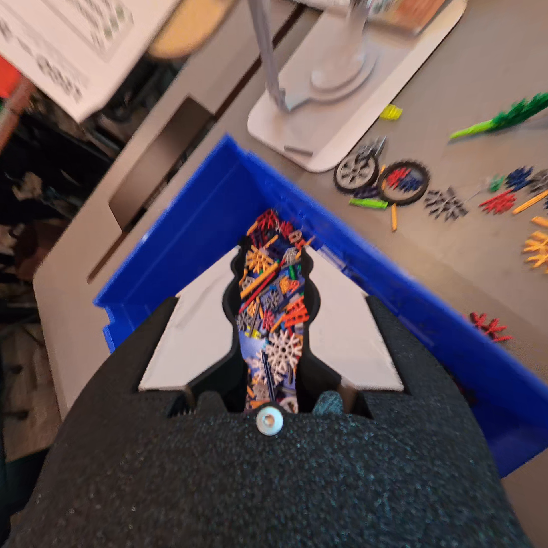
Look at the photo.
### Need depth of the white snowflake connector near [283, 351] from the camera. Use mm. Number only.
236

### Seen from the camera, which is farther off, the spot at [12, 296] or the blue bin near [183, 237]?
spot at [12, 296]

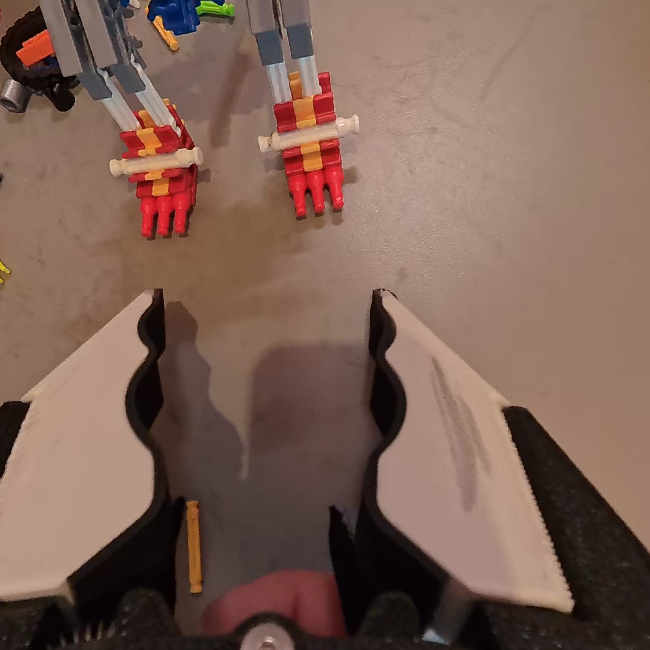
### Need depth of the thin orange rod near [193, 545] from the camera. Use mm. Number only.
136

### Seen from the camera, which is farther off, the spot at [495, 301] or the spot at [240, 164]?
spot at [240, 164]

